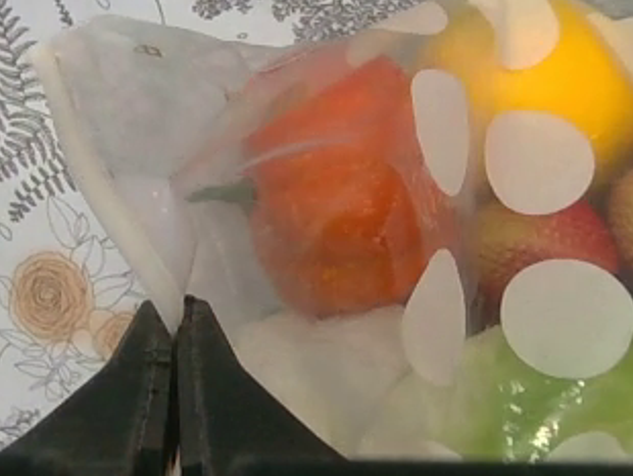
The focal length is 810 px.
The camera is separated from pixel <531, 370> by 19 centimeters.
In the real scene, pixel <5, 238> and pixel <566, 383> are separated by 24 centimeters, point to point.
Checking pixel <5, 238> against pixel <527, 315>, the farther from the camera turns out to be pixel <5, 238>.
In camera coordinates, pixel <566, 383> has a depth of 20 centimeters.
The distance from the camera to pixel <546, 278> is 20 centimeters.
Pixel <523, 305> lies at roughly 20 centimeters from the camera.
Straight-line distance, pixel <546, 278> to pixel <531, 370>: 2 centimeters.
